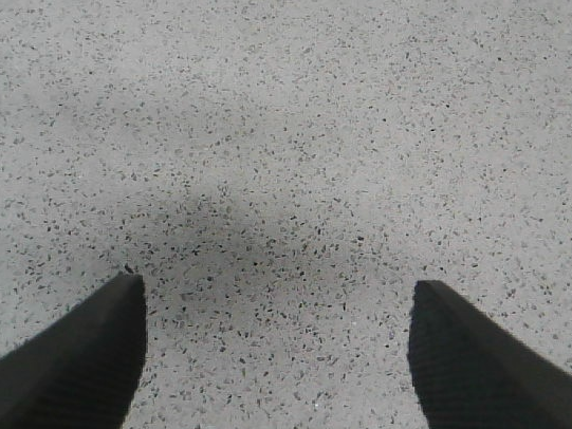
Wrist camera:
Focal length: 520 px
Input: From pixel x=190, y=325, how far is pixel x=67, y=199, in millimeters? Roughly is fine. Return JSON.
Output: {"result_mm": 92}
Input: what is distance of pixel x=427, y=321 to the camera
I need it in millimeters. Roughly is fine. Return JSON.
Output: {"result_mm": 102}
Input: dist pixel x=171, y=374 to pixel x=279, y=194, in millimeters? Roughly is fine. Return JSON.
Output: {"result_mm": 104}
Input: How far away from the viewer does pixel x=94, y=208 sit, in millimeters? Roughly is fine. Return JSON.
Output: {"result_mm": 268}
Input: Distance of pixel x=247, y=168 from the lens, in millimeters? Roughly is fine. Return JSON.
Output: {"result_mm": 284}
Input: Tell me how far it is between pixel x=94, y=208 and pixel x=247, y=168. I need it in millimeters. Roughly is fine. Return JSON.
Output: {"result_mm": 82}
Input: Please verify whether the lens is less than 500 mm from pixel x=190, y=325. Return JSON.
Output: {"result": true}
